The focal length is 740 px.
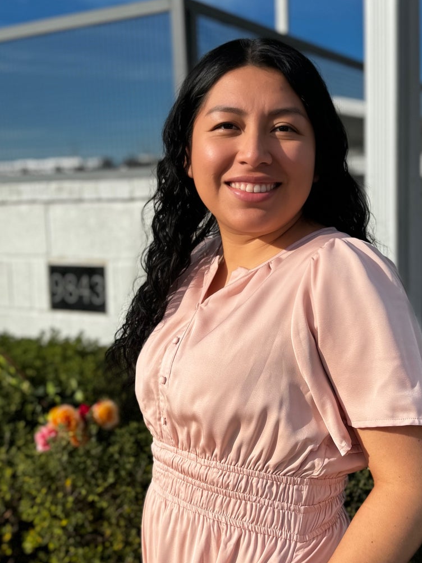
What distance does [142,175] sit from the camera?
4327mm

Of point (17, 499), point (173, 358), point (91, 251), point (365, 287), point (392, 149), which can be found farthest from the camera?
point (91, 251)

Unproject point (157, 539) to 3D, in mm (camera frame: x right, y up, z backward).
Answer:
(-98, -473, -1353)

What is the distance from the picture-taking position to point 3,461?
2558 mm

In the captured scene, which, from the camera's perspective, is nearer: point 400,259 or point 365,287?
point 365,287

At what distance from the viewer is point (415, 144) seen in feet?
12.4

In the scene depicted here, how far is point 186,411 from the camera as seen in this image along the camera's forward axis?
3.94ft

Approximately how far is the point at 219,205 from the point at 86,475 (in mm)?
1370

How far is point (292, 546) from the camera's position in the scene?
47.6 inches

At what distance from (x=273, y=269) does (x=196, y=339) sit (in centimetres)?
18

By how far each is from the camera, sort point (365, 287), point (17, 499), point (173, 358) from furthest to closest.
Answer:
1. point (17, 499)
2. point (173, 358)
3. point (365, 287)

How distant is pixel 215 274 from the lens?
1.44 m

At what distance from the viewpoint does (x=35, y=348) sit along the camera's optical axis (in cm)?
397

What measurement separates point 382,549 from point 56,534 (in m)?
1.52

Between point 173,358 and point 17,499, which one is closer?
point 173,358

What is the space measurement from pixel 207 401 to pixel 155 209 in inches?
25.2

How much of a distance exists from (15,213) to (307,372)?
3843 mm

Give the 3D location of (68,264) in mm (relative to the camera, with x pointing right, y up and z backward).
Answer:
(-854, 103, -4474)

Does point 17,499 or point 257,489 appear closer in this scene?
point 257,489

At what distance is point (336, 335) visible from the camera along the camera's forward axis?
1073mm

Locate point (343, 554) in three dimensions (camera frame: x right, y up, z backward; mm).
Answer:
(190, -391, -1051)

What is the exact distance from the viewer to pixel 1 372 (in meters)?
3.34

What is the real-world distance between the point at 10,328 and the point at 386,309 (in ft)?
13.3
